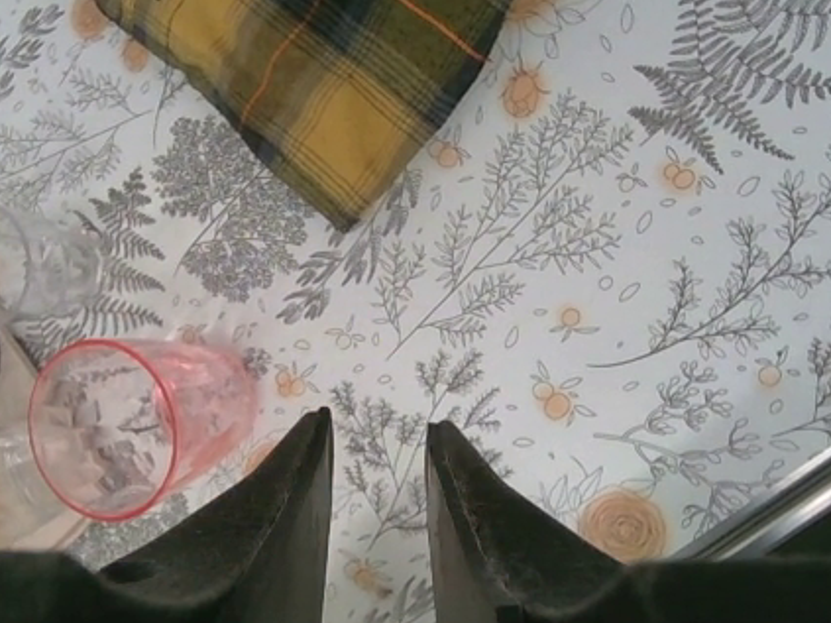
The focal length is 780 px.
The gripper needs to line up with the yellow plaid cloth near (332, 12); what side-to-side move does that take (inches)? left: 1.0
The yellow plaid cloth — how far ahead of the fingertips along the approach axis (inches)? 10.5
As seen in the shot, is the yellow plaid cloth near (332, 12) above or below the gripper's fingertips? above
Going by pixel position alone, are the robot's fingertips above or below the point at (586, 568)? above
